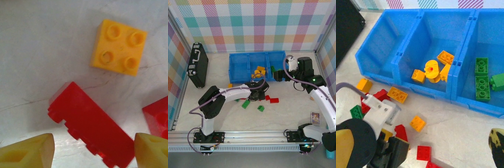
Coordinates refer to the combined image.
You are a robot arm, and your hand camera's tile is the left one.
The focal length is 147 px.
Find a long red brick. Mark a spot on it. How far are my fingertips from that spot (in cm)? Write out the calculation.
Where the fingertips would meet: pixel (93, 141), depth ≈ 9.3 cm
Long red brick: pixel (91, 124), depth ≈ 8.7 cm
Ahead = object depth − fingertip depth = 8.7 − 9.3 = -0.6 cm
Right of the fingertips ≈ -0.2 cm
Down from the fingertips ≈ -1.2 cm
Total distance = √(ahead² + right² + down²) = √((-0.6)² + (-0.2)² + (-1.2)²) = 1.4 cm
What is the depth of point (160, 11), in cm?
11.7
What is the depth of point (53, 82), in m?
0.110
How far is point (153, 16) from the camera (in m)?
0.117
